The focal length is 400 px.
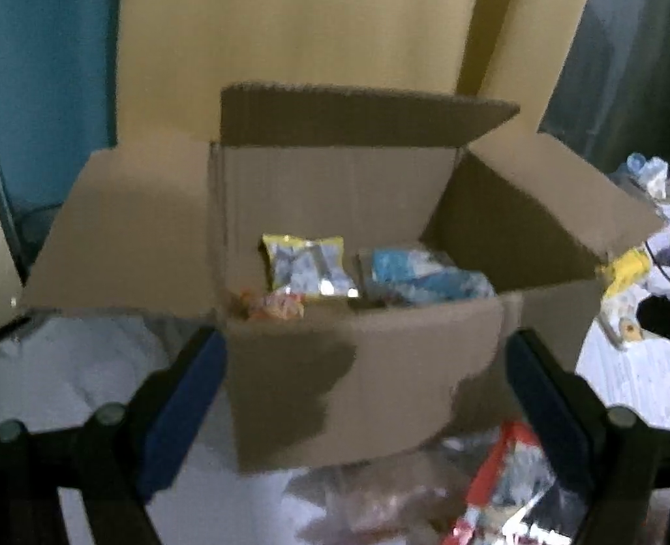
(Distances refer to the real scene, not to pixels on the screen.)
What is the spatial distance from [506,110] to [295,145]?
0.655ft

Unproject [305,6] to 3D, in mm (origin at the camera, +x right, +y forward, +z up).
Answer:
(-27, 270, 212)

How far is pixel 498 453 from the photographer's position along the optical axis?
191 mm

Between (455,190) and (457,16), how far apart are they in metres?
0.195

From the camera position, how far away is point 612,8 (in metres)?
0.476

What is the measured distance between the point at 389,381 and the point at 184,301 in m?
0.113

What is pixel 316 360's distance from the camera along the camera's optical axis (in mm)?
189

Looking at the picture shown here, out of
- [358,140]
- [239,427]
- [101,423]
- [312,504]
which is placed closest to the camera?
[101,423]

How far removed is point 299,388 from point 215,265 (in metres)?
0.081

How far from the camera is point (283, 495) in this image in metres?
0.232

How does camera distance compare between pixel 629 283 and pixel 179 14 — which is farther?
pixel 629 283

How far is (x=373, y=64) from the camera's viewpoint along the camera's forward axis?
0.328 meters

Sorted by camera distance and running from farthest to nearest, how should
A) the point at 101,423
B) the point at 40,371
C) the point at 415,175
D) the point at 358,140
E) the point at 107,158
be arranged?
the point at 415,175 → the point at 358,140 → the point at 107,158 → the point at 40,371 → the point at 101,423

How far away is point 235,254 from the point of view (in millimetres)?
417

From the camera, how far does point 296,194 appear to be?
39.8 cm

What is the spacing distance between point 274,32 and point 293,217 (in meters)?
0.190

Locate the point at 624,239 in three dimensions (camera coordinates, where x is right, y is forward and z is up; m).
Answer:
(0.239, 0.268, 0.021)

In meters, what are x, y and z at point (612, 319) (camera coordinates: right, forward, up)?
(0.313, 0.376, -0.063)

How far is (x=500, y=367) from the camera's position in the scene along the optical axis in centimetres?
23.5

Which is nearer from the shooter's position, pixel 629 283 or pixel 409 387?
pixel 409 387

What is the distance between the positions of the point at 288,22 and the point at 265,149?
12.2 cm

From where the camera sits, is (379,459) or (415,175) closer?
(379,459)

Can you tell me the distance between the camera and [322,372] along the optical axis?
0.635 ft
